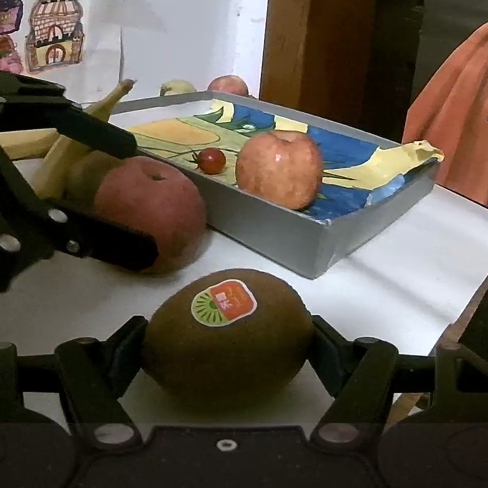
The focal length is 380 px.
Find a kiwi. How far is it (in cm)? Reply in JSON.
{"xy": [223, 344], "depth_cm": 10.8}
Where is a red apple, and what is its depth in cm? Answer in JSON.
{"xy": [278, 163], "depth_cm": 26.4}
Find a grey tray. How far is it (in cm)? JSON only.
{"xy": [306, 244], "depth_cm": 21.2}
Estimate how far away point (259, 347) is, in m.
0.11
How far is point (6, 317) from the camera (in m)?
0.18
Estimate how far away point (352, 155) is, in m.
0.42
